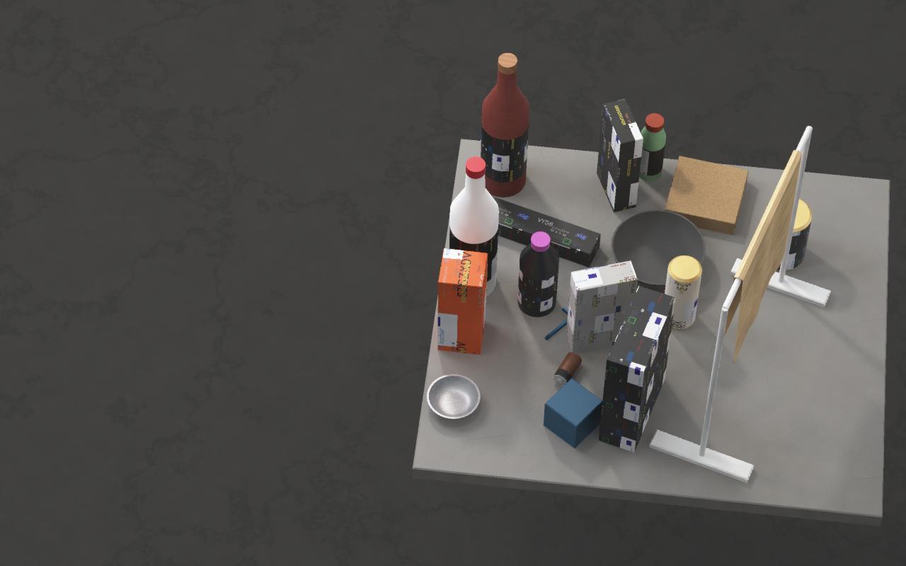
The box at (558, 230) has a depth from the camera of 4.3 m.
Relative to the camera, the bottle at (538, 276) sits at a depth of 4.1 m.
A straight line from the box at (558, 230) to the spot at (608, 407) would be 0.4 m long.
